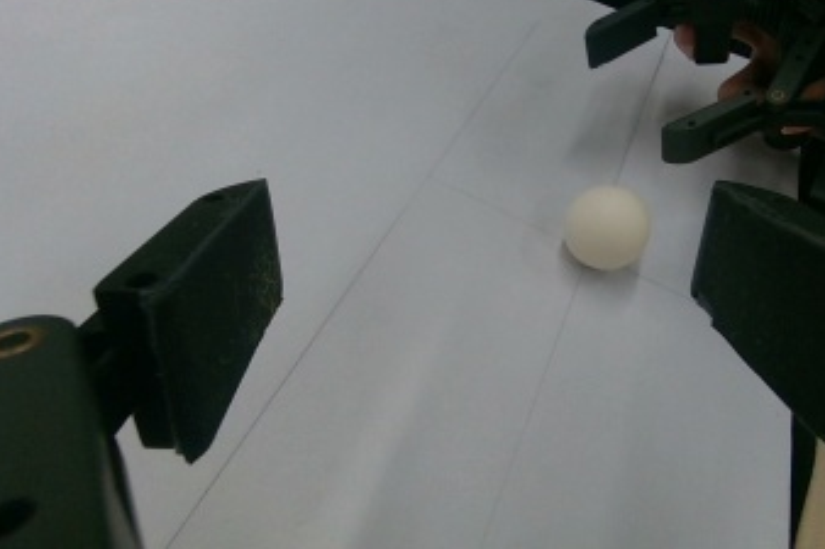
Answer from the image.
**Question:** How much is the width of the smooth cream-white ball?
a: 3.7 centimetres
b: 2.0 centimetres
**Answer:** a

